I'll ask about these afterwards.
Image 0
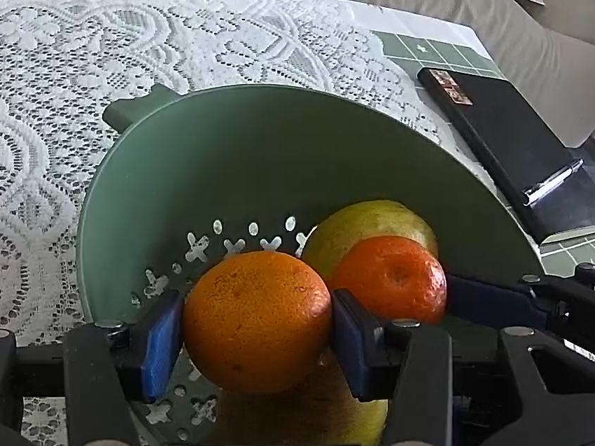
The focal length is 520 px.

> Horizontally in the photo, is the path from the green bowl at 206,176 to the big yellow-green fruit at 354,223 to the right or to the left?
Right
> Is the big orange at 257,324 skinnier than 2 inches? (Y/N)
Y
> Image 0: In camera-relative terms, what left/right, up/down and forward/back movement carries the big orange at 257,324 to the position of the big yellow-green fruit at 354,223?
Right: 2 inches, up: 1 inch, forward: 4 inches
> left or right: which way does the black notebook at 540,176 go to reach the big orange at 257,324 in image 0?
Left
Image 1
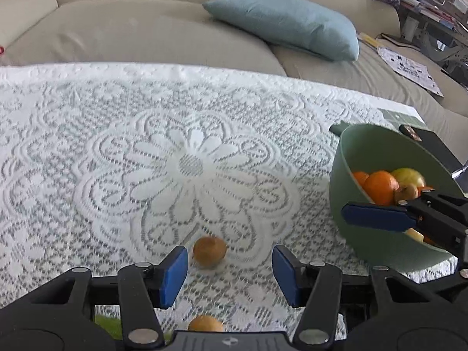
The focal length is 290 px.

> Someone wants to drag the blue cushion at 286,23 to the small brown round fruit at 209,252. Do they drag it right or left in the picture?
Left
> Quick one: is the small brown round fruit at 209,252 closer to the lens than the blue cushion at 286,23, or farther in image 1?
Closer
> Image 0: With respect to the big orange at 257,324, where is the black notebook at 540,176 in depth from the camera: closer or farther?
Farther
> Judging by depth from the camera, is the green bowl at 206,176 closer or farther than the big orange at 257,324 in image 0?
Farther
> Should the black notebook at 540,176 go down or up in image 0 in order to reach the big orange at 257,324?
Down
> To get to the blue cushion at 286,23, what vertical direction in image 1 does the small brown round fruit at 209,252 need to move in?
Up
